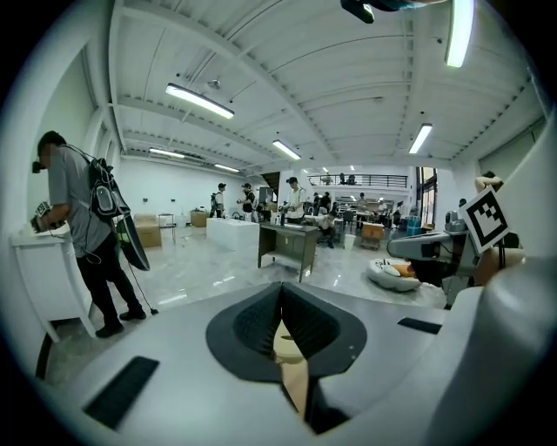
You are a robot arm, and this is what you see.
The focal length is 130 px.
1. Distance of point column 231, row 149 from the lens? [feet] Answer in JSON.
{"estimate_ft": 14}
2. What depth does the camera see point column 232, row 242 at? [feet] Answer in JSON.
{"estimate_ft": 9}
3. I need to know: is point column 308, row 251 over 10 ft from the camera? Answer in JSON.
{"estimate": false}
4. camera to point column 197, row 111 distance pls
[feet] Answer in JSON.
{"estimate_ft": 7}
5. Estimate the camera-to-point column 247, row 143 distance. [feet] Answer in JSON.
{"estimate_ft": 12}
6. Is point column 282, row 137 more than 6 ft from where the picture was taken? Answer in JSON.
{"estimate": true}
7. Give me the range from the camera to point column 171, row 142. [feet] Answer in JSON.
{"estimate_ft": 10}
